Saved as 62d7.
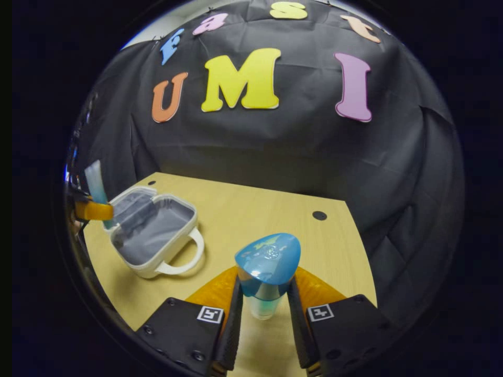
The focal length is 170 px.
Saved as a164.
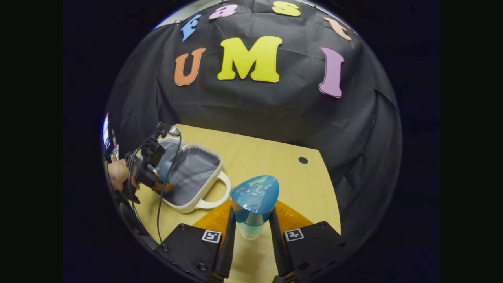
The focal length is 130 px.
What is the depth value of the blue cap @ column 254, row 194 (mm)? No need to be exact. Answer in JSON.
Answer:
{"value_mm": 99}
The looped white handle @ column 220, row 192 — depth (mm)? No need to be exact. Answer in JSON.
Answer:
{"value_mm": 424}
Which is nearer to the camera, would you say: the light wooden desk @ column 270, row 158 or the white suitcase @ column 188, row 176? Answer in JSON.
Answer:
{"value": "white suitcase"}
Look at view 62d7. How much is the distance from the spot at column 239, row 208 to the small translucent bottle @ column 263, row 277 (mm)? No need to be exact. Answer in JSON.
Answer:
{"value_mm": 531}
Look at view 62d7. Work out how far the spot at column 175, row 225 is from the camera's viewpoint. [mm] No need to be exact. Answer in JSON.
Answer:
{"value_mm": 460}
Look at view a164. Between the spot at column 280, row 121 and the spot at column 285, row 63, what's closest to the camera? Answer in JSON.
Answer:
{"value": "spot at column 285, row 63"}
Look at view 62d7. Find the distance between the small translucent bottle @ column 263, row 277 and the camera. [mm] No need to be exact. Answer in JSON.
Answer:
{"value_mm": 84}
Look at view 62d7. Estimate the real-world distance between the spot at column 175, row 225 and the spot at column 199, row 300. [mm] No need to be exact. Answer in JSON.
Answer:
{"value_mm": 430}
